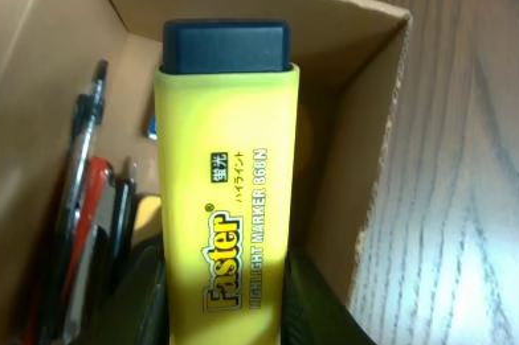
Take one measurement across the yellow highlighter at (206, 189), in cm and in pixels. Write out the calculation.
Physical size ≈ 2.3 cm
Edges: (160, 189), (289, 189)
Size in the image = 289 - 160 = 129 px
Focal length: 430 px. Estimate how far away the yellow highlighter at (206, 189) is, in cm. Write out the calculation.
Distance from the camera = focal length · physical size / size in the image = 430 · 2.3 / 129 = 7.7 cm
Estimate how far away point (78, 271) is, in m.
0.206
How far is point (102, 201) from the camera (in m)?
0.216
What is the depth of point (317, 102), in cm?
23.8
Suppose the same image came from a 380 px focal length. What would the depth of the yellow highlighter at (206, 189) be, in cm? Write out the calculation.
Distance from the camera = focal length · physical size / size in the image = 380 · 2.3 / 129 = 6.8 cm
